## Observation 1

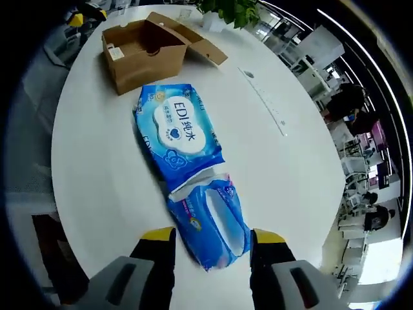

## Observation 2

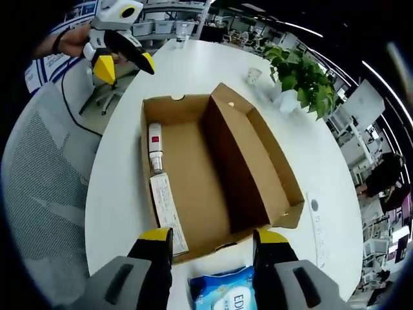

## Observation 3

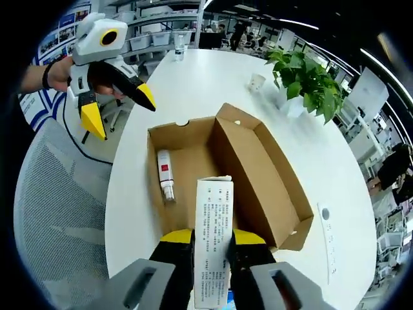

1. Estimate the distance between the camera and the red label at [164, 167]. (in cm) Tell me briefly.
27.9 cm or so.
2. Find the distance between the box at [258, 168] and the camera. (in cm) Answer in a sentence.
Its depth is about 26.8 cm.
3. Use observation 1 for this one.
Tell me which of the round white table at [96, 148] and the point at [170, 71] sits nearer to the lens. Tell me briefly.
Going with the round white table at [96, 148].
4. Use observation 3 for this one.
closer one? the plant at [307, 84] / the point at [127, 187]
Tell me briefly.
Closer: the point at [127, 187]
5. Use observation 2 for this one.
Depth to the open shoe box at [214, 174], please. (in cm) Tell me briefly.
29.1 cm, roughly.
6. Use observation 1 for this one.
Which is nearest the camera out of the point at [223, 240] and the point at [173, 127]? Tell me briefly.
Should be the point at [223, 240].
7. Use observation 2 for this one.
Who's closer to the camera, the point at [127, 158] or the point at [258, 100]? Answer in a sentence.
It's the point at [127, 158].
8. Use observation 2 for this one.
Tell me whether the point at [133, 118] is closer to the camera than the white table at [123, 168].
no
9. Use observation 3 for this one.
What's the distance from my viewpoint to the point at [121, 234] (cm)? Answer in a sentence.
The camera is 21.7 cm from the point at [121, 234].
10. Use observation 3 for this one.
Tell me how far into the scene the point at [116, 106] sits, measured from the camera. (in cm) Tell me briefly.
Depth: 137.3 cm.
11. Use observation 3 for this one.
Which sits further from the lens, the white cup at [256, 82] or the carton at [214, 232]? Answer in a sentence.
I think the white cup.
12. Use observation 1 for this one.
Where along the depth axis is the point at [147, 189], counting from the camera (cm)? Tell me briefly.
Looks like 19.3 cm.
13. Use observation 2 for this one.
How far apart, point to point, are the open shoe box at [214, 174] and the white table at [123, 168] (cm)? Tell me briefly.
Approximately 19.7 cm.
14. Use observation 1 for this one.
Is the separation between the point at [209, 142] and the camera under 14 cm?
no
